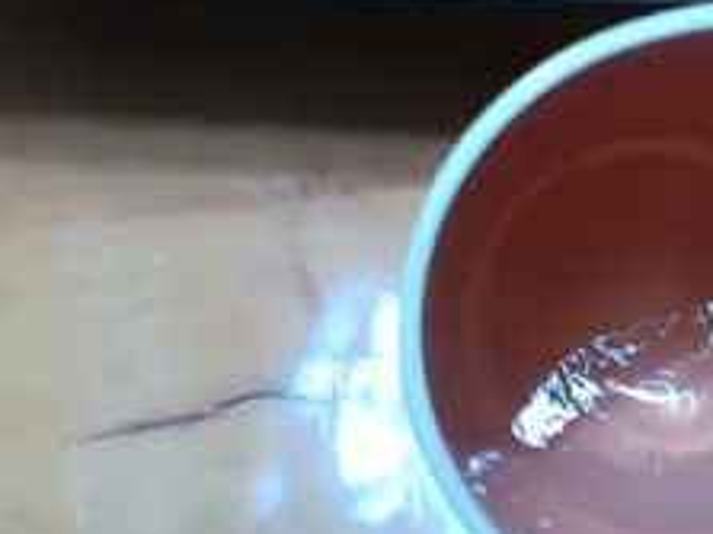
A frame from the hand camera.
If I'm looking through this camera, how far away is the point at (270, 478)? 37.2 centimetres
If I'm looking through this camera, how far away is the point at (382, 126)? 39.6 centimetres
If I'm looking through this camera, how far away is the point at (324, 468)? 37.1 centimetres
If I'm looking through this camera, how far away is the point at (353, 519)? 36.6 centimetres
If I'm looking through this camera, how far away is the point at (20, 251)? 40.0 centimetres
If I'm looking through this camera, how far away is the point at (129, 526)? 37.3 centimetres
